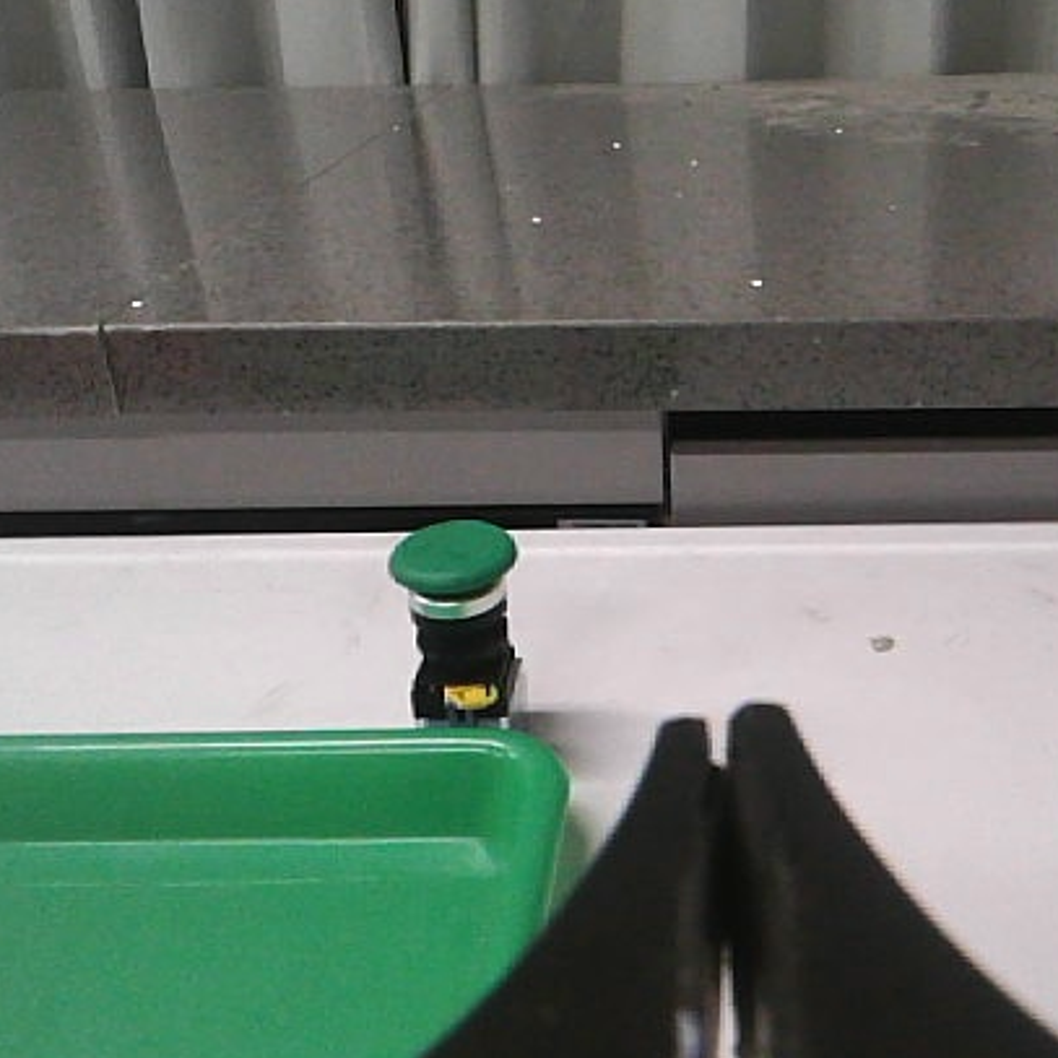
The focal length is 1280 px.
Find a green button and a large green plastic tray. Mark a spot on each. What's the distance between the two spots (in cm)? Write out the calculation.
Green button: pixel (445, 560), depth ≈ 38.4 cm
Large green plastic tray: pixel (219, 924), depth ≈ 36.0 cm
Offset in the image plane ≈ 11.5 cm
Depth offset = 38.4 - 36.0 = 2.4 cm
Total distance = sqrt(offset in the image plane^2 + depth offset^2) = sqrt(11.5^2 + 2.4^2) = 11.7 cm
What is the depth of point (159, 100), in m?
1.050
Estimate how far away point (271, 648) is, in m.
0.487
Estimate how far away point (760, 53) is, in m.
1.120
